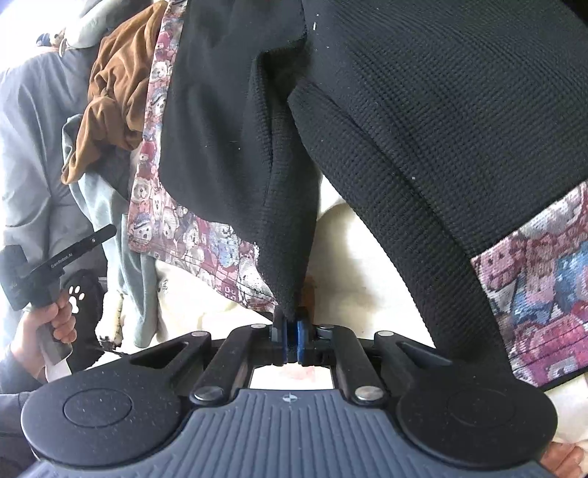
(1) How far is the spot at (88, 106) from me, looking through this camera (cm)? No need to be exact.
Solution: 32 centimetres
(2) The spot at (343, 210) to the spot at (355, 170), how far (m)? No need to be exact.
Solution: 0.03 metres
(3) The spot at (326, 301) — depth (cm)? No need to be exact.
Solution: 16 centimetres
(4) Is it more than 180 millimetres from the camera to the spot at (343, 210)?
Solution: nope
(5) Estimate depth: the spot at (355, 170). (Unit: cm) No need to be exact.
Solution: 11 centimetres
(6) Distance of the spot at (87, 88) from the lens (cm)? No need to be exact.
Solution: 46 centimetres
